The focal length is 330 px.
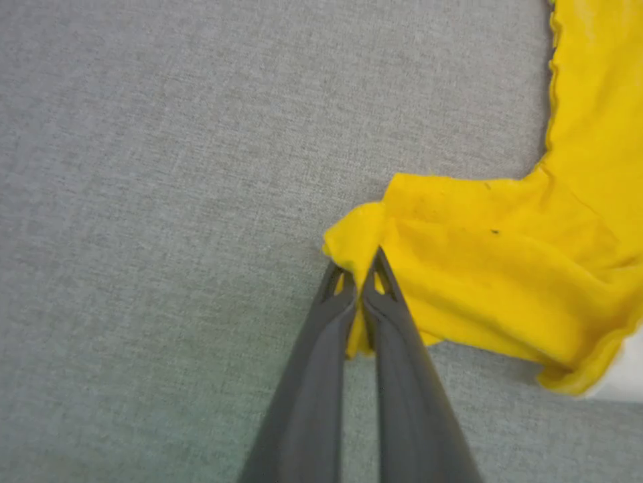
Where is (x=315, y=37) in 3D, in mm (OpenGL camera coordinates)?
(-3, 95, -149)

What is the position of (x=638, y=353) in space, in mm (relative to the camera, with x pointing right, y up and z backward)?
(98, -35, -92)

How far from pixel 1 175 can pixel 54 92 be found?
39 mm

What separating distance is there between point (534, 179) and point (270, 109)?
4.48 inches

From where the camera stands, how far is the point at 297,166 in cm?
13.0

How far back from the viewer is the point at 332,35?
0.151 m

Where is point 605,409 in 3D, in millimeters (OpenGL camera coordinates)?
(106, -63, -113)

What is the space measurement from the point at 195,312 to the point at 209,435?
0.039 meters

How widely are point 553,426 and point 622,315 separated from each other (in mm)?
46

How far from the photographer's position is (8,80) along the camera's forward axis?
13.7 centimetres

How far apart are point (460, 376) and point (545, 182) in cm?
8.6

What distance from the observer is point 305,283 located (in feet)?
0.390

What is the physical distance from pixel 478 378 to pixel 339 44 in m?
0.153

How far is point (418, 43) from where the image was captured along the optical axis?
0.501ft

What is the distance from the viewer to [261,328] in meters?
0.115

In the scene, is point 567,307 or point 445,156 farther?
point 445,156

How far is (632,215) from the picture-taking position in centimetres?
12.9

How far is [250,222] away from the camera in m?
0.123

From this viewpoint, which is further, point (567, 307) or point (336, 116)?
point (336, 116)

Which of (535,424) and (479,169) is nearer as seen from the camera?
(535,424)

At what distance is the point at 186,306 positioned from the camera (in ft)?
0.380
